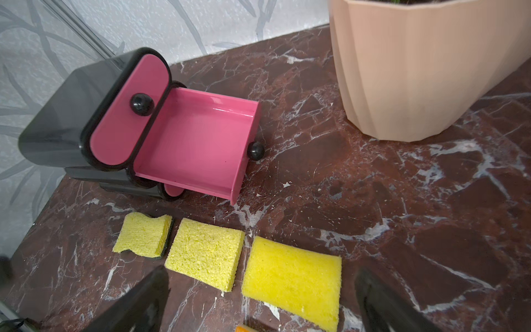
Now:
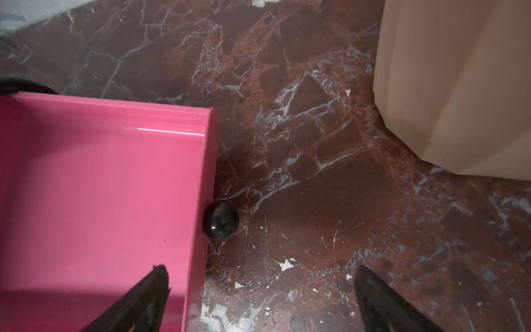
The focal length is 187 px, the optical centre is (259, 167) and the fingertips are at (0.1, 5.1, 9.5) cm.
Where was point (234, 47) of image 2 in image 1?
[273, 82]
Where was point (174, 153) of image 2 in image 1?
[236, 123]
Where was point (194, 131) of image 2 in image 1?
[248, 114]
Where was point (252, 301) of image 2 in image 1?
[265, 202]
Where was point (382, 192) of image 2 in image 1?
[343, 150]
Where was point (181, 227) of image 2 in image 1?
[234, 157]
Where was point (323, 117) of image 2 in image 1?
[317, 115]
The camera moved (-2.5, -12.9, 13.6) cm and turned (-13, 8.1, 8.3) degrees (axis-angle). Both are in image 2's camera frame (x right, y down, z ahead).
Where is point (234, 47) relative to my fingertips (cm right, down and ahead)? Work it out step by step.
In image 1: (273, 82)
Lens distortion: small, but non-square pixels can throw off triangulation
Depth ≈ 23.5 cm
Right of the camera ≈ -3.2 cm
Down from the camera ≈ -14.1 cm
From the fingertips = (right, down, depth) - fingertips = (-3.2, -14.1, 23.5) - (0.1, 5.1, 9.5) = (-3.3, -19.2, 14.0) cm
If I closed now, would that point be between the fingertips? no
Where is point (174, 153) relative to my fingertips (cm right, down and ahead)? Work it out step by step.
In image 1: (236, 123)
Lens distortion: small, but non-square pixels can throw off triangulation
Depth ≈ 18.0 cm
Right of the camera = (x - centre x) · depth / focal length = (174 - 259) · 18.0 / 187 = -8.2 cm
Down from the camera = (y - centre y) · depth / focal length = (153 - 167) · 18.0 / 187 = -1.3 cm
From the fingertips = (right, down, depth) - fingertips = (-8.2, -1.3, 18.0) - (0.1, 5.1, 9.5) = (-8.3, -6.4, 8.5) cm
If I closed now, would that point be between the fingertips? no
